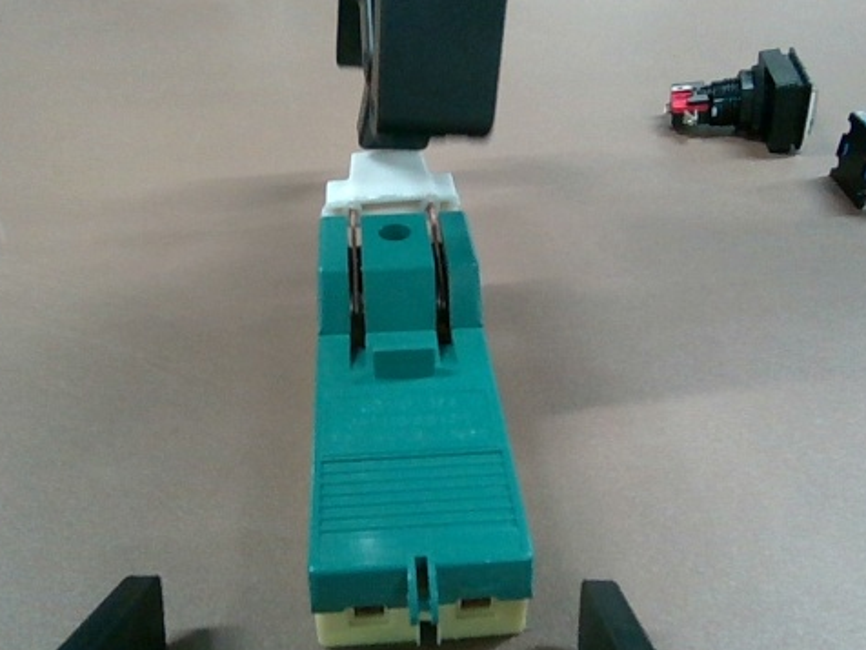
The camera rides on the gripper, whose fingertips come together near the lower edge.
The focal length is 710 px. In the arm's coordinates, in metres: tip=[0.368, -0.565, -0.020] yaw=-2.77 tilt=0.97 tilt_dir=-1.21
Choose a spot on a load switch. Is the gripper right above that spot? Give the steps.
Load switch: at (413, 456)
Where the gripper would land: (370, 620)
Gap right in the picture: about 0.010 m
Gap up in the picture: about 0.013 m
Picture right, in the arm's axes = (cos(yaw), sin(yaw)) = (cos(-2.77), sin(-2.77)) = (-0.932, -0.363)
Picture up, in the arm's axes = (-sin(yaw), cos(yaw)) = (0.363, -0.932)
Move = gap right * picture right + gap up * picture up = 0.010 * (-0.932, -0.363) + 0.013 * (0.363, -0.932) = (-0.005, -0.016) m
Target = tip + move = (0.368, -0.565) + (-0.005, -0.016) = (0.363, -0.581) m
Length of the move = sqrt((-0.005)^2 + (-0.016)^2) = 0.017 m
Lined up (within 0.02 m)? 0.017 < 0.02, so yes
